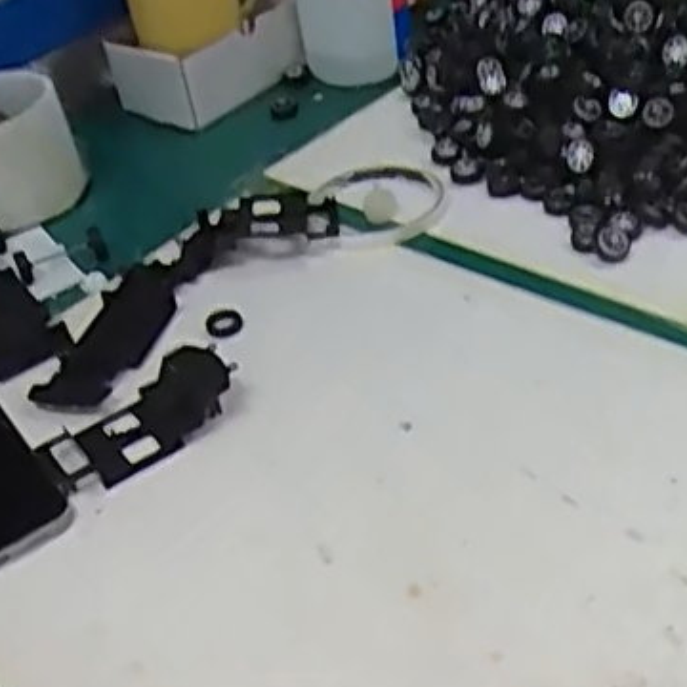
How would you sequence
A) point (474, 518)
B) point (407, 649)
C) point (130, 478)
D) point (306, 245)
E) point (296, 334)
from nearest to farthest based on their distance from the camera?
point (407, 649)
point (474, 518)
point (130, 478)
point (296, 334)
point (306, 245)

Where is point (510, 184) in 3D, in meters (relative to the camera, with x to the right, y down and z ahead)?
(0.100, -0.095, 0.645)

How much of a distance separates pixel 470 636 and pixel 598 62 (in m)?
0.38

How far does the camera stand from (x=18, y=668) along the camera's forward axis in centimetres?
43.4

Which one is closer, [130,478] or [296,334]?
[130,478]

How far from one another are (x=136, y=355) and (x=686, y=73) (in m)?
0.36

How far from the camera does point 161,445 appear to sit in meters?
0.52

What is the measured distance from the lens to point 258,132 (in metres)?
0.76

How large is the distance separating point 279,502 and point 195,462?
0.178ft

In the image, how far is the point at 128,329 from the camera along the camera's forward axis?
58.3cm

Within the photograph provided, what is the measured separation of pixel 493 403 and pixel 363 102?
0.33 metres

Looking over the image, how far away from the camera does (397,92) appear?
76.1cm

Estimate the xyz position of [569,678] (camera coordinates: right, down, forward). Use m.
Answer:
(0.082, 0.121, 0.391)

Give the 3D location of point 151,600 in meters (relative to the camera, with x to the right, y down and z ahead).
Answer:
(-0.078, 0.104, 0.441)

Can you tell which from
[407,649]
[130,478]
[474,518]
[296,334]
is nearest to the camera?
[407,649]

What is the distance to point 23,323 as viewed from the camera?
1.993ft

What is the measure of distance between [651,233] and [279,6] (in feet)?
1.18

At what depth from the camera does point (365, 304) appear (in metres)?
0.58

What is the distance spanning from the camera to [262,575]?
1.469 feet

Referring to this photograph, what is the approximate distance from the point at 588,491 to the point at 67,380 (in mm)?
269

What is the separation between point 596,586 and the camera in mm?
422

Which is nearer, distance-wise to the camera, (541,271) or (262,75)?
(541,271)

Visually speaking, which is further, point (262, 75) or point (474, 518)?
point (262, 75)
